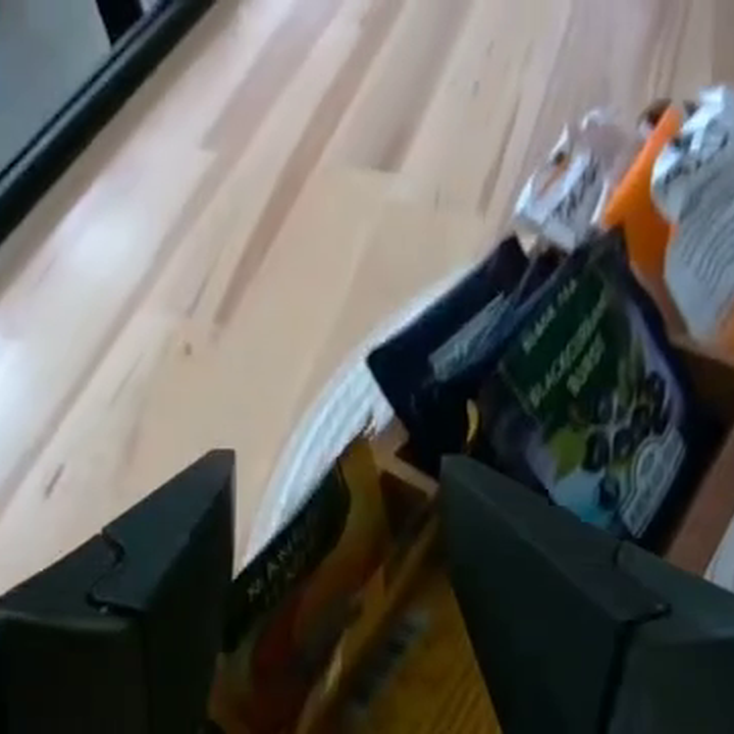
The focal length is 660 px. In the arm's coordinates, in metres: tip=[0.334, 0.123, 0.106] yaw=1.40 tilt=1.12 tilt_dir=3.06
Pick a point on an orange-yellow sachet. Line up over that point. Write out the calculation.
Orange-yellow sachet: at (300, 592)
Going straight down, the gripper lands at: (395, 706)
Gap right in the image ≈ -0.016 m
Gap up in the image ≈ 0.005 m
Image right, in the arm's axes = (cos(yaw), sin(yaw)) = (cos(1.40), sin(1.40)) = (0.170, 0.985)
Image up, in the arm's axes = (-sin(yaw), cos(yaw)) = (-0.985, 0.170)
Move = gap right × image right + gap up × image up = -0.016 × (0.170, 0.985) + 0.005 × (-0.985, 0.170) = (-0.008, -0.015) m
New position = tip + move = (0.334, 0.123) + (-0.008, -0.015) = (0.326, 0.108) m
Length of the move = √((-0.008)² + (-0.015)²) = 0.017 m
Lined up already (within 0.02 m)? 0.017 < 0.02, so yes
